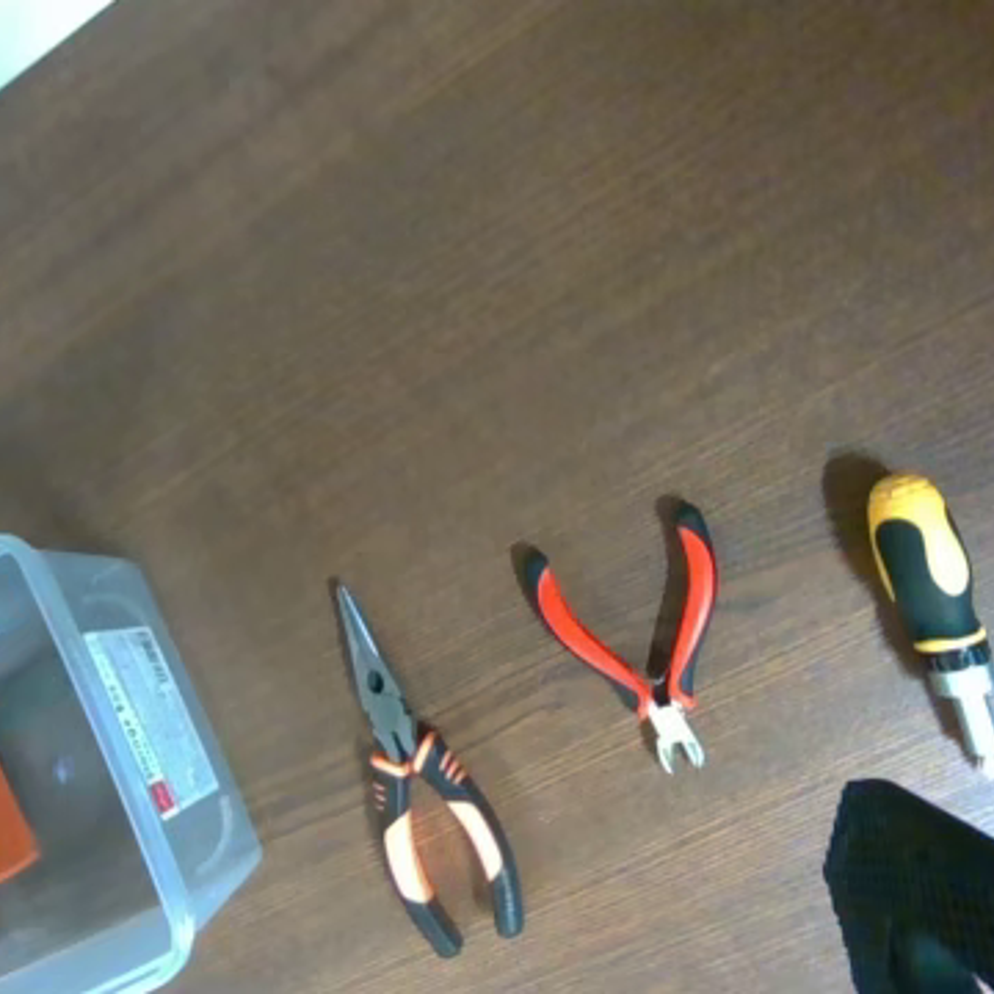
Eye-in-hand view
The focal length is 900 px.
Suppose the picture is rotated 270 degrees counterclockwise. Is the handle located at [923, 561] then in the bottom or top half? -> bottom
Would turning the camera right swing it toward or away from the handle? -> toward
